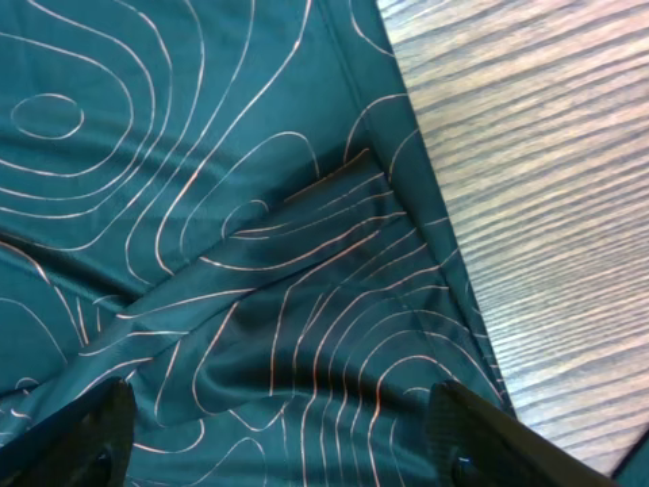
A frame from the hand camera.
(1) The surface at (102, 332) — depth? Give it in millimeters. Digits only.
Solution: 210
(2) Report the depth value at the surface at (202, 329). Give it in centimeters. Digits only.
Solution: 20.9
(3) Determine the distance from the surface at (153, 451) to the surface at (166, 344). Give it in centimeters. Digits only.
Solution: 7.1
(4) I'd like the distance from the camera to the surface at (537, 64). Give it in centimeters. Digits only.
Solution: 17.2
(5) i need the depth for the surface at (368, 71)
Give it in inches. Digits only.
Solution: 6.8
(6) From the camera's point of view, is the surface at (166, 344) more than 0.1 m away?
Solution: Yep
